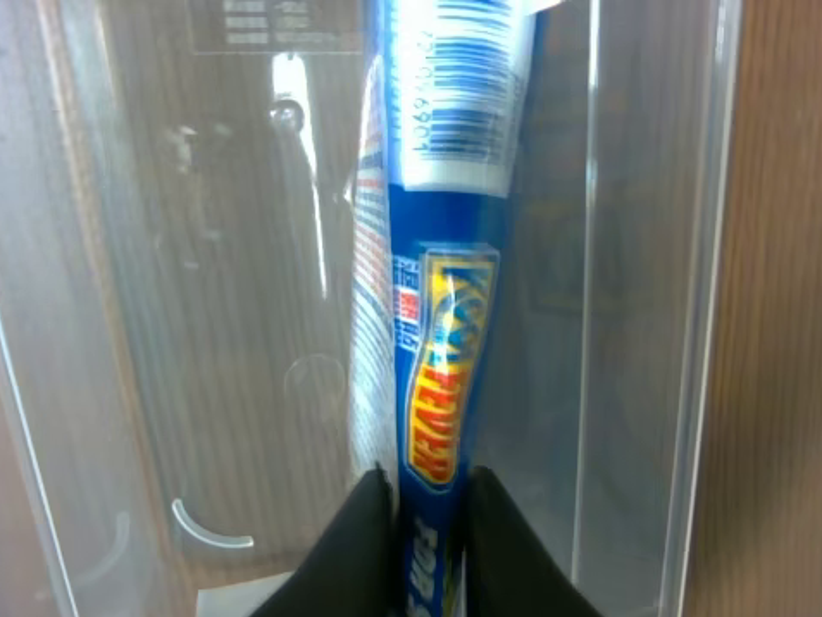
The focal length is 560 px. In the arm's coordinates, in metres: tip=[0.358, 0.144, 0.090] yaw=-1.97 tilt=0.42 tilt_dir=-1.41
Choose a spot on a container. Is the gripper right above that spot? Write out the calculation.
Container: pixel (119, 137)
Where the gripper would land: (321, 353)
Gap right in the picture ≈ -0.054 m
Gap up in the picture ≈ 0.068 m
Picture right, in the arm's axes = (cos(yaw), sin(yaw)) = (cos(-1.97), sin(-1.97)) = (-0.389, -0.921)
Picture up, in the arm's axes = (-sin(yaw), cos(yaw)) = (0.921, -0.389)
Move = gap right × picture right + gap up × picture up = -0.054 × (-0.389, -0.921) + 0.068 × (0.921, -0.389) = (0.084, 0.023) m
New position = tip + move = (0.358, 0.144) + (0.084, 0.023) = (0.442, 0.167) m
Length of the move = √(0.084² + 0.023²) = 0.087 m
Lined up (within 0.02 m)? 0.087 ≥ 0.02, so no
